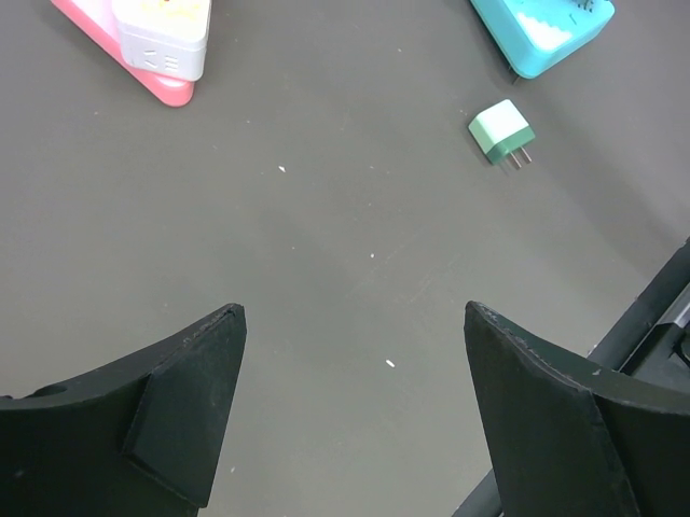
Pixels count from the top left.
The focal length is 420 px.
[request] If we only count the gripper's forward direction, how far is the small green plug at (501, 131) from the fingertips? [inches]
[reply] Approx. 9.7 inches
[request] What is the projected distance from the fingertips to the white plug at (164, 32) along the approach direction? [inches]
[reply] Approx. 8.2 inches
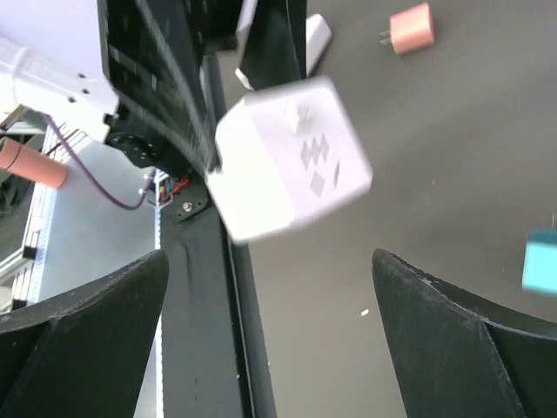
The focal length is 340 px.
[request] If we only count the gripper's forward direction, how far is the pink plug at (411, 32) from the fingertips? [inches]
[reply] Approx. 12.5 inches
[request] What is the projected distance from the fingertips to the white plug at (285, 176) along the approach direction? [inches]
[reply] Approx. 0.9 inches
